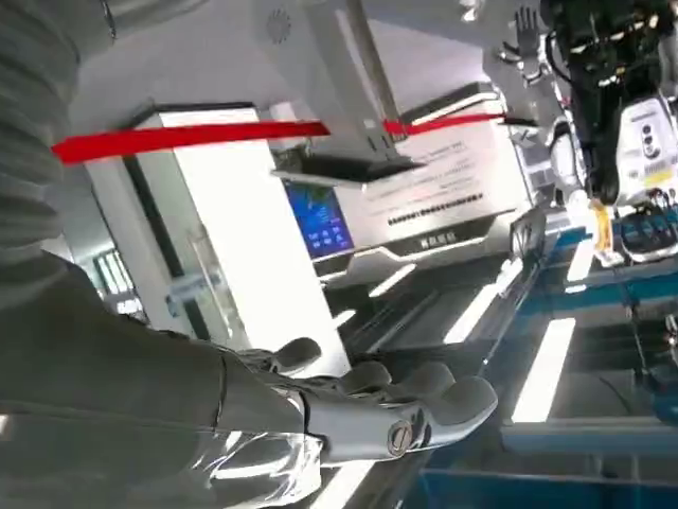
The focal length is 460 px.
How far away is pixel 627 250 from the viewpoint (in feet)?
6.196

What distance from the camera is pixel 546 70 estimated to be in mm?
1781

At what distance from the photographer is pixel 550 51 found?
71.31 inches

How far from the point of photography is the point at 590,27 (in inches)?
68.02

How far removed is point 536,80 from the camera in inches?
70.47

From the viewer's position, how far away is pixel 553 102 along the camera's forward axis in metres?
1.767

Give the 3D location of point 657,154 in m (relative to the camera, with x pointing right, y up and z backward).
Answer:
(1.232, 0.388, -1.681)

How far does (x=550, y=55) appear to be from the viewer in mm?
1812

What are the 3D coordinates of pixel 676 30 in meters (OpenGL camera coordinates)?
(1.324, 0.882, -1.698)

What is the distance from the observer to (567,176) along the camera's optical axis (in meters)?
1.786

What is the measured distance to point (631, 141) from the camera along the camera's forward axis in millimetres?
1688
